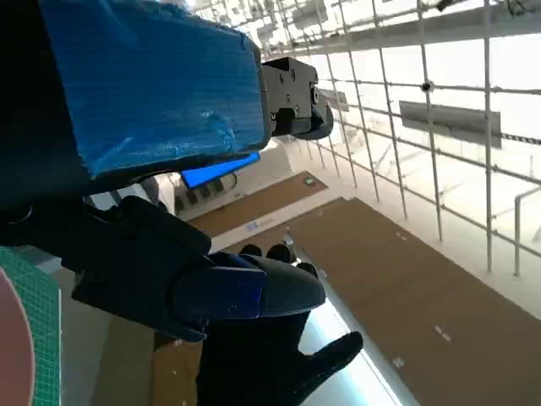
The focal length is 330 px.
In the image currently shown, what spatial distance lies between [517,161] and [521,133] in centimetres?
21.1

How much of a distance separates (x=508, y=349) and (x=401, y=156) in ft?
6.776

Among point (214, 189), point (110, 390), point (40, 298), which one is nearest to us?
point (40, 298)

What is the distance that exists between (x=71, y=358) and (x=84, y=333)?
0.201 m

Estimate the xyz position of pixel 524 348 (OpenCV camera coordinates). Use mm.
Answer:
(1467, 827, 1890)

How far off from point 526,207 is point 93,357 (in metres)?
3.021

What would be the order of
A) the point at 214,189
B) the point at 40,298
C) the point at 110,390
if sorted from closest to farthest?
1. the point at 40,298
2. the point at 110,390
3. the point at 214,189

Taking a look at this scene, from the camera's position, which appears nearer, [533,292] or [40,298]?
[40,298]

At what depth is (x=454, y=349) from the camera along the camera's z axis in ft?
6.517

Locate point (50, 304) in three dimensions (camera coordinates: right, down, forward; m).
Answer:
(-0.321, 0.146, 0.481)

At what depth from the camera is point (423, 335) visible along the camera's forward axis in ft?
6.940

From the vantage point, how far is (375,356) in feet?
6.911

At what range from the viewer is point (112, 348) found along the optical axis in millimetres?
2017

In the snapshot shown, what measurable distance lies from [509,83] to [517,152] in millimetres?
490

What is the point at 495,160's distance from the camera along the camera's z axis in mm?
2498

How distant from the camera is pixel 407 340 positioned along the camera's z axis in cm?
212.0

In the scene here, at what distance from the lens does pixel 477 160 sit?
2.640 meters

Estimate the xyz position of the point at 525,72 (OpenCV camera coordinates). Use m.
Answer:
(1.609, -0.835, 2.065)

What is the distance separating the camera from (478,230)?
2.790m

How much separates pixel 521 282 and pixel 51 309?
2.838 metres

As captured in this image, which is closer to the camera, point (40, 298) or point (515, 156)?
point (40, 298)

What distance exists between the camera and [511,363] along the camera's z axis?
6.045 ft
